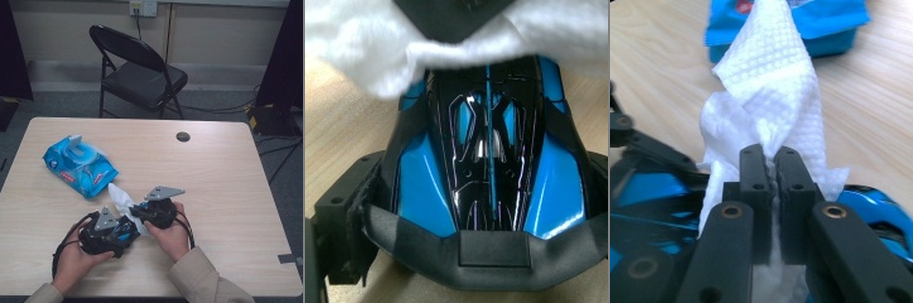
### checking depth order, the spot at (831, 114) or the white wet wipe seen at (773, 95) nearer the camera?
the white wet wipe seen at (773, 95)

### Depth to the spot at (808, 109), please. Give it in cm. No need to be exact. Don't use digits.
ten centimetres

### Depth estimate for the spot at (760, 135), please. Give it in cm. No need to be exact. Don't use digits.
nine centimetres

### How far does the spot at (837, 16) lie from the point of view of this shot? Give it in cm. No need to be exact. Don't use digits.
nineteen centimetres

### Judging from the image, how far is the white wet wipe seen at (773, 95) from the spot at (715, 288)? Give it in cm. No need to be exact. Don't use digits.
seven centimetres

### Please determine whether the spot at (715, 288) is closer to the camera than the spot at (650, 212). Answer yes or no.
yes

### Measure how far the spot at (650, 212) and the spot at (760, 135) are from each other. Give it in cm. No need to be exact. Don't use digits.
seven centimetres

